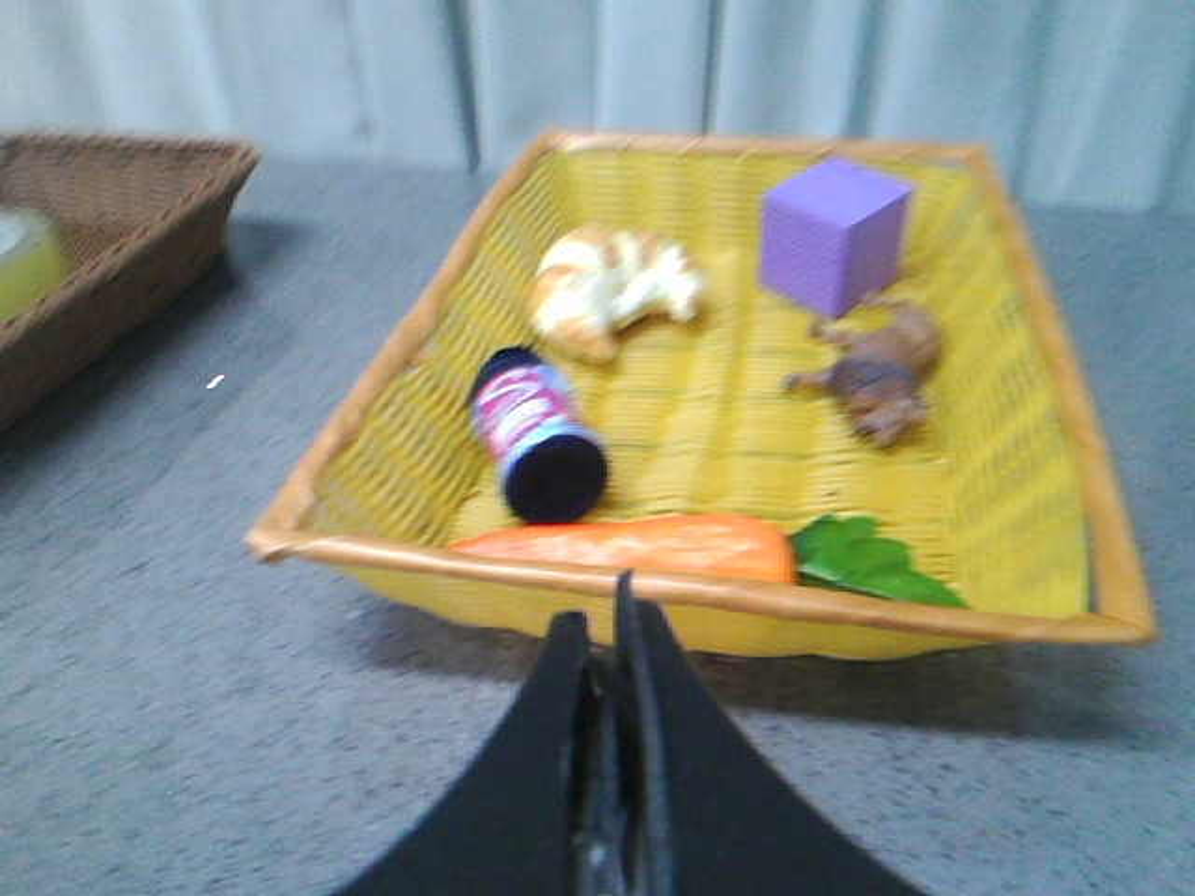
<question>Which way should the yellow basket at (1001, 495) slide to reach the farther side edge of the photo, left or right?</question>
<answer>left</answer>
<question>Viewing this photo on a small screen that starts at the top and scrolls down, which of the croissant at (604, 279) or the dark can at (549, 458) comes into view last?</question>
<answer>the dark can</answer>
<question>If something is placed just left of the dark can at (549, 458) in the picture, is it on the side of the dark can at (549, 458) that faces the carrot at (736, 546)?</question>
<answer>no</answer>
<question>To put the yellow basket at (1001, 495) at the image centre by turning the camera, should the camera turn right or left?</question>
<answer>right</answer>
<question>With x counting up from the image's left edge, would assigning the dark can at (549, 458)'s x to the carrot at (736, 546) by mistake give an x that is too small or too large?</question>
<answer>too small</answer>
